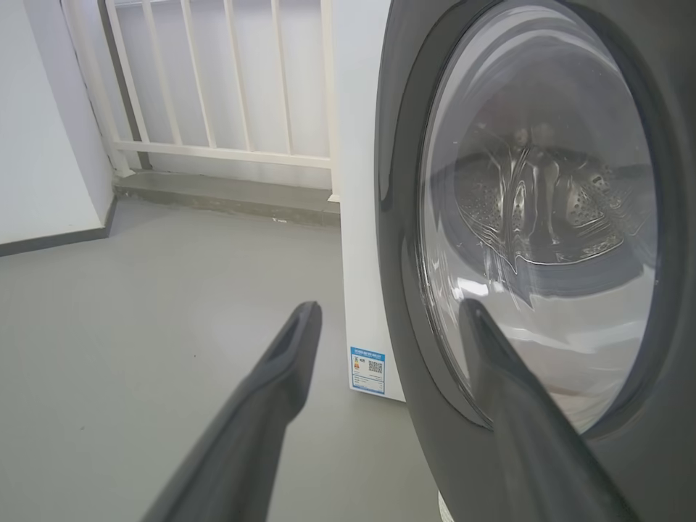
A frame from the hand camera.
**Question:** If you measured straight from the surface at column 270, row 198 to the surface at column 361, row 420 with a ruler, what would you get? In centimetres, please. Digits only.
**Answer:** 95.2

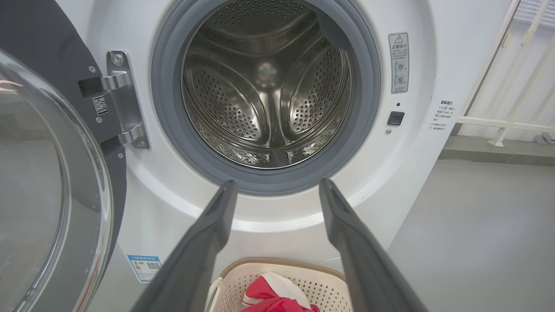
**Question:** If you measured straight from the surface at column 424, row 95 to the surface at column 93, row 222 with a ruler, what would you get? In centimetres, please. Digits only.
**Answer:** 42.5

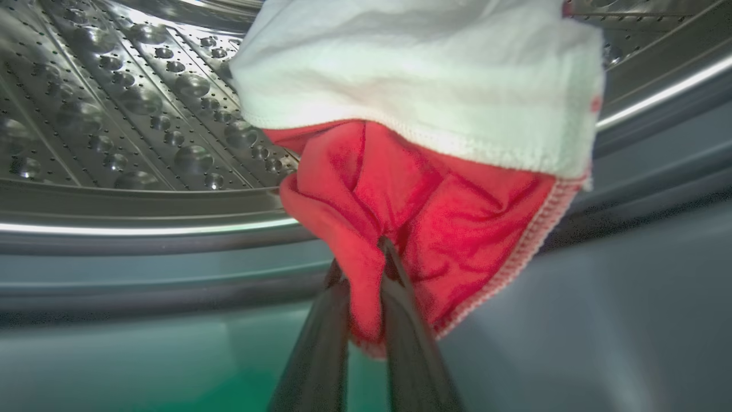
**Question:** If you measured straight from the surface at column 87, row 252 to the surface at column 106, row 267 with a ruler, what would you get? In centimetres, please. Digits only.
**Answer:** 1.2

